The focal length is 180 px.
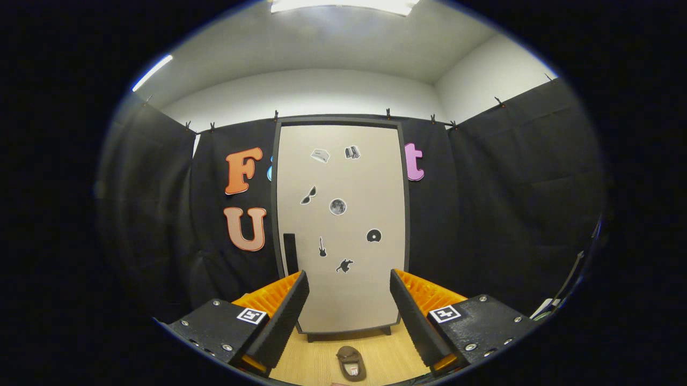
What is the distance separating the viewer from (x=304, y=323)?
0.400 m

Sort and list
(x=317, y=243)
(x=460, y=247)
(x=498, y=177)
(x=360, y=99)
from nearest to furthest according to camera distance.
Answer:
(x=317, y=243) < (x=498, y=177) < (x=460, y=247) < (x=360, y=99)

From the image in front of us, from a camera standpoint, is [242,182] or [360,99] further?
[360,99]

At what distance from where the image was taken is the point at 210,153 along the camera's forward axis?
91.3 cm

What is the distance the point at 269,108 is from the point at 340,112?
1.808 ft

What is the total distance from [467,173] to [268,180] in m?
1.229

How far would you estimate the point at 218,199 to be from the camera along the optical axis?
879mm

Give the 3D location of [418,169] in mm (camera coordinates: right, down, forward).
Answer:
(433, -218, 1006)

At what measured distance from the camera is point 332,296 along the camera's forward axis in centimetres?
41.4

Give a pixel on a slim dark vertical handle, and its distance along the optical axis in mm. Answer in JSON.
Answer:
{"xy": [291, 253], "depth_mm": 376}

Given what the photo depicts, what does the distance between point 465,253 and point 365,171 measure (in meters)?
0.993

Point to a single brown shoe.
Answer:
(351,363)

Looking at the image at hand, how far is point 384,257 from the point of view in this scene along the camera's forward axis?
43.5 cm

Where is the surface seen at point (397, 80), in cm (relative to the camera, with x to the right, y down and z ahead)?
(50.2, -139.5, 132.4)

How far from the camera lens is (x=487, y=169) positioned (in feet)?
2.619

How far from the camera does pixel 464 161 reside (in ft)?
3.136

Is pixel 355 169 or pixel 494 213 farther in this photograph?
pixel 494 213

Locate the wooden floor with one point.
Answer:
(386, 354)

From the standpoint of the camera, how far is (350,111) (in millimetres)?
1177

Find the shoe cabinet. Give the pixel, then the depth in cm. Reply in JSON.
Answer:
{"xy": [341, 225], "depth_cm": 42.4}

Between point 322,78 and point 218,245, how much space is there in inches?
67.33
